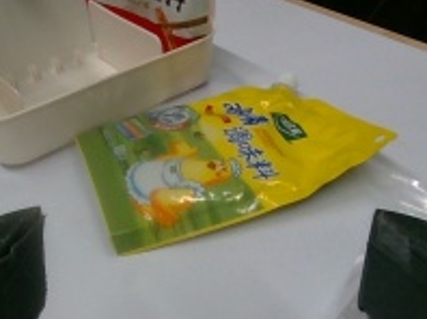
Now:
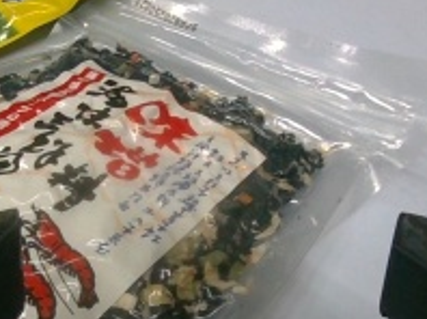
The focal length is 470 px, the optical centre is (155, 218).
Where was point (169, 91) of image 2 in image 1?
hidden
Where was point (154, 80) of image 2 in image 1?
hidden
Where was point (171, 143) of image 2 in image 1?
out of view
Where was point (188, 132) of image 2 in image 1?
out of view
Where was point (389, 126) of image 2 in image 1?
out of view
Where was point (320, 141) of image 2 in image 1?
out of view
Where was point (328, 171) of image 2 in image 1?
out of view
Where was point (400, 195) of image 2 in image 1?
out of view
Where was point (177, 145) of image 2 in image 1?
out of view
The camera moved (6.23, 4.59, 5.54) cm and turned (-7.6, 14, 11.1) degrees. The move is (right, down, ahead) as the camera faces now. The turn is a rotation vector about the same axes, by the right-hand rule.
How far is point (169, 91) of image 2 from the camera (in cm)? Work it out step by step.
Same point in image 1: hidden, so can't triangulate
Depth by eye ≈ 20.3 cm
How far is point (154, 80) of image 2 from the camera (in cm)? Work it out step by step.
Same point in image 1: hidden, so can't triangulate
Depth by eye ≈ 20.9 cm
